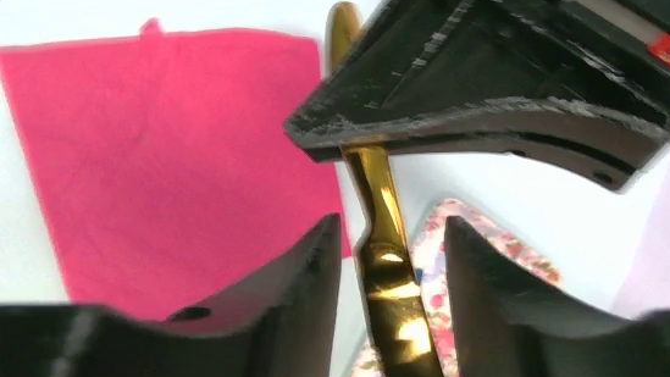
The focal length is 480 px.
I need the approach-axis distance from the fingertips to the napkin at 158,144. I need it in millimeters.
Around 140 mm forward.
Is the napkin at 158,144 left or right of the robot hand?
Going by the photo, left.
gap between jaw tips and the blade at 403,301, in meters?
That's about 0.024 m.
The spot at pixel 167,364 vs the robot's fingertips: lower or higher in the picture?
The spot at pixel 167,364 is lower in the picture.
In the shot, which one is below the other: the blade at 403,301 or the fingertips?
The blade at 403,301 appears below the fingertips in the shot.
